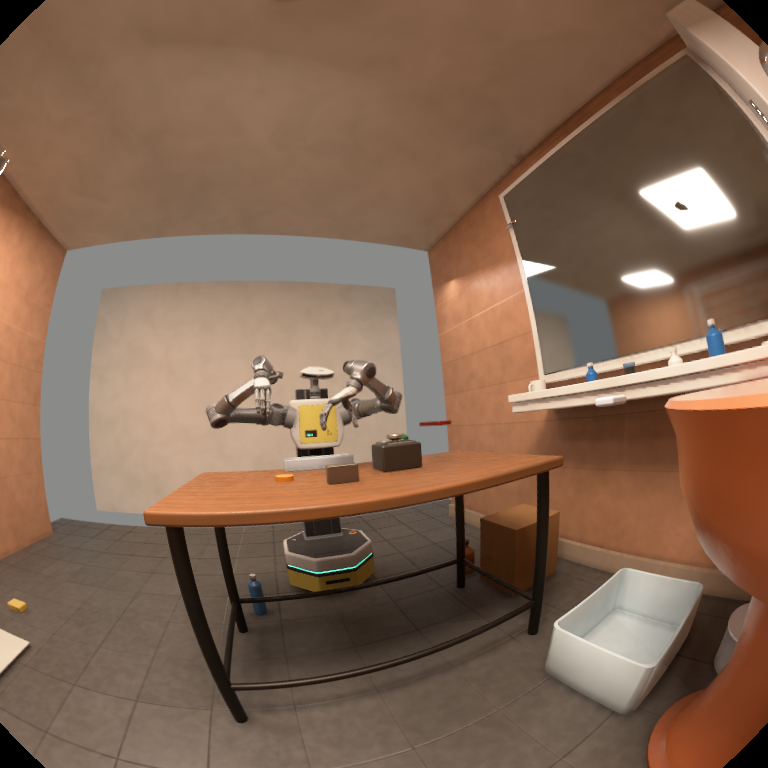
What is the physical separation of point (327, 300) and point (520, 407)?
292.4 centimetres

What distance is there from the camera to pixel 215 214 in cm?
209.2

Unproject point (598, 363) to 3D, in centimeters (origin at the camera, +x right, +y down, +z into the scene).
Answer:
(113.8, -10.9, 136.2)

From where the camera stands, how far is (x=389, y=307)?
160.53 inches

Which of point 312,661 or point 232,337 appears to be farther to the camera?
point 232,337

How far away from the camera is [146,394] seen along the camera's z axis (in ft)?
9.308

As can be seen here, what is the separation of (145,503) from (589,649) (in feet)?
13.233

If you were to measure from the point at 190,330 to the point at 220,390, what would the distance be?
82.9cm

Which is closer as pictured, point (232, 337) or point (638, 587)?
point (638, 587)

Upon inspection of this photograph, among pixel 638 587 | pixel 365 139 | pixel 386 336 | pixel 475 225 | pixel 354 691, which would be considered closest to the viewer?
pixel 354 691

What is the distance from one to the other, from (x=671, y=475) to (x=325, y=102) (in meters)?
2.693

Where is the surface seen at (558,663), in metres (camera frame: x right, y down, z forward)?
(0.588, 0.943, 0.611)

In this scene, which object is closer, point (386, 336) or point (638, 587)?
point (638, 587)

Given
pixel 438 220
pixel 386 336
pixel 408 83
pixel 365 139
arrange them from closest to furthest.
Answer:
pixel 408 83 → pixel 365 139 → pixel 438 220 → pixel 386 336

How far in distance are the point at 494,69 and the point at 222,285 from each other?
354.1 centimetres

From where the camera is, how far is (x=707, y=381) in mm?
620

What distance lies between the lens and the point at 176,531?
22.24 inches

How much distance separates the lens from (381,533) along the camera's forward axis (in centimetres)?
247.4

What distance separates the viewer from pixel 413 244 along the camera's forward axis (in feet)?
9.857

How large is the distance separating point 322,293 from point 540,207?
9.266 ft

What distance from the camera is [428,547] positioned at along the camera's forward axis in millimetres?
2080

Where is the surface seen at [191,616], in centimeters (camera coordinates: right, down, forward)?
(-49.8, 60.1, 52.5)

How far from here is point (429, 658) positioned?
0.874 metres
